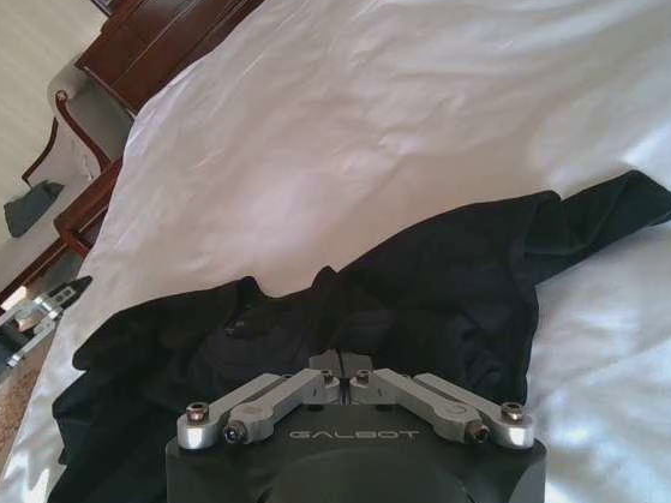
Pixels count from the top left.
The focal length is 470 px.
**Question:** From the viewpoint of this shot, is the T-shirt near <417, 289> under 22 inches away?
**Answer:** yes

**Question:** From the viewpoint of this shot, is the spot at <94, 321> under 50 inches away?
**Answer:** yes

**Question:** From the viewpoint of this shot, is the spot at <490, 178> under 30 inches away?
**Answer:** yes

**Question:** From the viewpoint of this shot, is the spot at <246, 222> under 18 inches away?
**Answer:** no

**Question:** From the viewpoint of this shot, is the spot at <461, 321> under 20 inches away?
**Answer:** yes

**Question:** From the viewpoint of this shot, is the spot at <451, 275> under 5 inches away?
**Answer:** no

